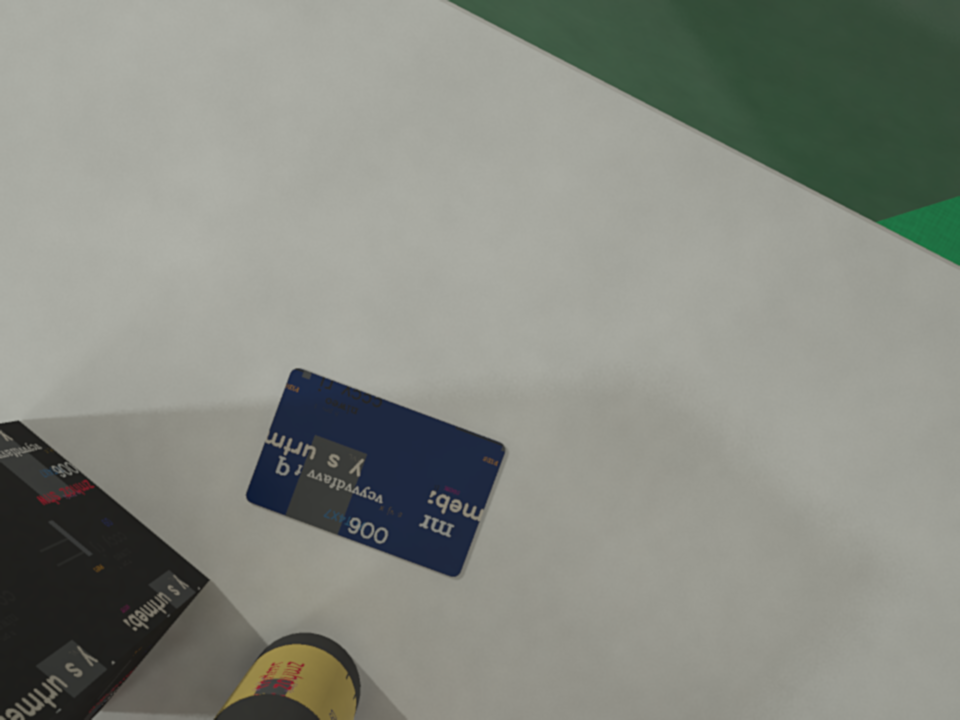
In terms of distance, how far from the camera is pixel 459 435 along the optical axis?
35.9 cm

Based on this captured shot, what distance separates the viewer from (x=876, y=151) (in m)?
0.84

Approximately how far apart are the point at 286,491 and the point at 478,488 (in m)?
0.07

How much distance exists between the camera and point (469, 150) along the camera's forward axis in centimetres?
35.8

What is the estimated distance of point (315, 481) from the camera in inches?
14.14

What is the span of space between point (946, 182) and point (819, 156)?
12.6 cm

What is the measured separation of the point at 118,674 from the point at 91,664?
0.06 meters

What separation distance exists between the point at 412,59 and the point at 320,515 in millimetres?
174

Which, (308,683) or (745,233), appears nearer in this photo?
(308,683)

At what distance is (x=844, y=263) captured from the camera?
1.178ft

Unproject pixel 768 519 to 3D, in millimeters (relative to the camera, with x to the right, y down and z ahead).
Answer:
(109, 60, 360)

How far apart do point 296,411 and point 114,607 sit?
9.8cm

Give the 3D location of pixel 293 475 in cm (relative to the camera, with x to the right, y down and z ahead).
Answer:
(-7.0, 4.3, 35.9)

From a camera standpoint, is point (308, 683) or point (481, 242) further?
point (481, 242)

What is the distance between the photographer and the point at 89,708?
306 millimetres

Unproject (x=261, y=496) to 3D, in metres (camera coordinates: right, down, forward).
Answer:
(-0.082, 0.051, 0.359)

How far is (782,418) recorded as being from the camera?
360 mm

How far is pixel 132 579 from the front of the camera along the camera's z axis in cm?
31.5

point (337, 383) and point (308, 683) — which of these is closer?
point (308, 683)

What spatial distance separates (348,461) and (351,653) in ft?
0.24

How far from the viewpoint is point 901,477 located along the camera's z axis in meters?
0.36
